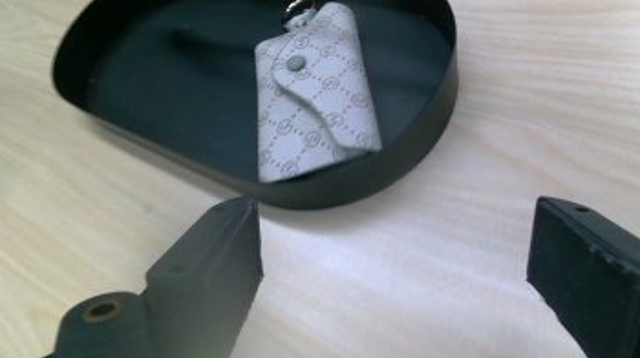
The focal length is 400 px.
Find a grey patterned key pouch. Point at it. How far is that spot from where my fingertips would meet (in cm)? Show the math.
Where the fingertips would meet: at (391, 218), depth ≈ 11.2 cm
Grey patterned key pouch: at (319, 130), depth ≈ 19.3 cm
Forward = object depth - fingertip depth = 19.3 - 11.2 = 8.1 cm
Right of the fingertips ≈ -2.8 cm
Down from the fingertips ≈ -3.8 cm
Straight-line distance = √(forward² + right² + down²) = √(8.1² + (-2.8)² + (-3.8)²) = 9.4 cm
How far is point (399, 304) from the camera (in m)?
0.167
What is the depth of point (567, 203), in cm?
9.3
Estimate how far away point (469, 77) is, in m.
0.212
